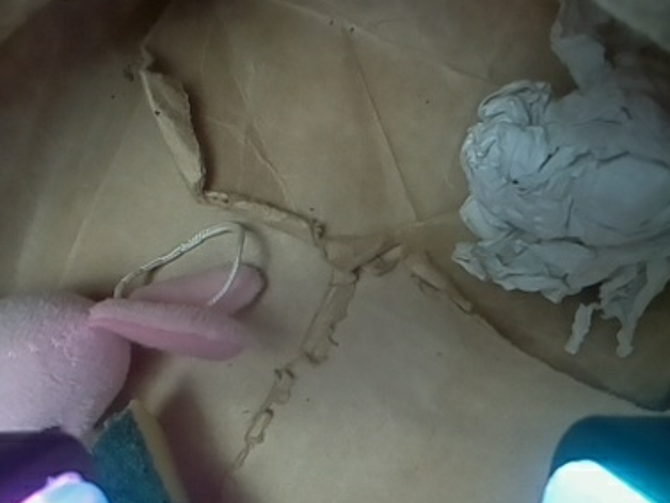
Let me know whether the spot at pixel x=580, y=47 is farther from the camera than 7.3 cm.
Yes
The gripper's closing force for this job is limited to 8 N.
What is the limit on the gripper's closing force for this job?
The closing force is limited to 8 N.
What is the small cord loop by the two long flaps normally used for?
It is normally used for hanging or attaching the item to something.
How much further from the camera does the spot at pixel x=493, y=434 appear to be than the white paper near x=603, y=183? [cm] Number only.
4.6
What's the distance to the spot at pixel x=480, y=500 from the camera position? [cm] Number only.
13.7
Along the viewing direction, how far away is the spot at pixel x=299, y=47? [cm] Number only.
14.0
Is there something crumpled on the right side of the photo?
Yes, there is.
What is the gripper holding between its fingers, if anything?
Nothing, it's empty.
